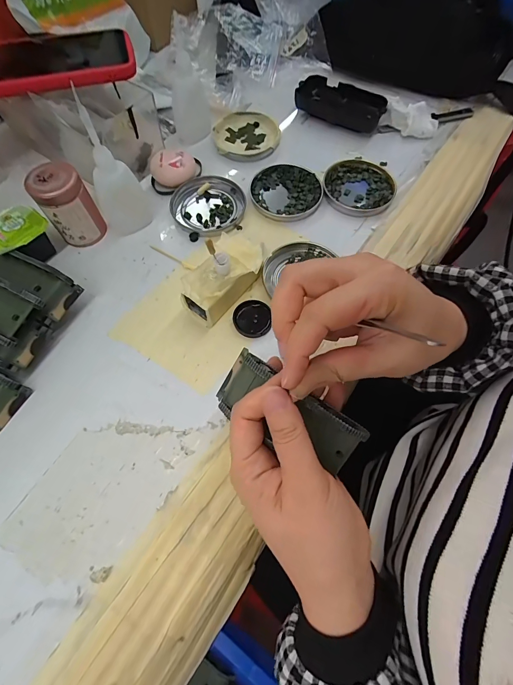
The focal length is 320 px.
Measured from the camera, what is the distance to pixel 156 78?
1.430ft

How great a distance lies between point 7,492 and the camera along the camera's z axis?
23.9 centimetres

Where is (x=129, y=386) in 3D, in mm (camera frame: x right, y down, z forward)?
(-107, 37, 273)

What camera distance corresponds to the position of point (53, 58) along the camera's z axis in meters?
0.429

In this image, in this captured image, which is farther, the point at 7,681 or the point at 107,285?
the point at 107,285

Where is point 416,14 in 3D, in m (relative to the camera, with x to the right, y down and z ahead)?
(0.193, -0.394, 0.387)

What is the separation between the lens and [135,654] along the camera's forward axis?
0.644ft

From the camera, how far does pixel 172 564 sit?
0.706 ft

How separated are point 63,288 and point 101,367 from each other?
0.075m

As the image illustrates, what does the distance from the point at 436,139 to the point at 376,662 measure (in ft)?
1.676

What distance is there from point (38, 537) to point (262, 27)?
0.642 meters

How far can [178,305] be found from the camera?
11.86 inches

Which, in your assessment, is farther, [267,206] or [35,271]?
[267,206]

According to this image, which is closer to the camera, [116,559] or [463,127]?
[116,559]

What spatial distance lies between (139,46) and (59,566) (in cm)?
60.5

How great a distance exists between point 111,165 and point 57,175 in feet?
0.156

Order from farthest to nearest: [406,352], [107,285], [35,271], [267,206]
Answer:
1. [267,206]
2. [107,285]
3. [35,271]
4. [406,352]

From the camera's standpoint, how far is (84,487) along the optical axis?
9.54 inches

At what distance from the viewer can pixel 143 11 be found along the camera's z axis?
17.48 inches

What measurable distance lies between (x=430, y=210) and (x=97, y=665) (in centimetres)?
46.3

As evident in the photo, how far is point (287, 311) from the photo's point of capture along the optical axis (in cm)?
17.6

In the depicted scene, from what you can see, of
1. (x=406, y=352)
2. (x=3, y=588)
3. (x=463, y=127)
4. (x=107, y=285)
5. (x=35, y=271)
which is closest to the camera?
(x=406, y=352)

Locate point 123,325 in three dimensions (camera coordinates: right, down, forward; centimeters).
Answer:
(-12.3, -1.6, 29.8)
